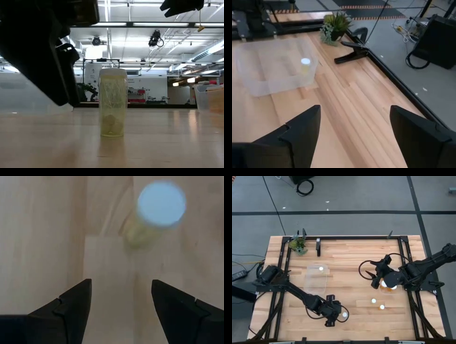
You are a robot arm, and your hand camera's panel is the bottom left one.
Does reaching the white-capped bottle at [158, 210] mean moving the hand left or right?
Right
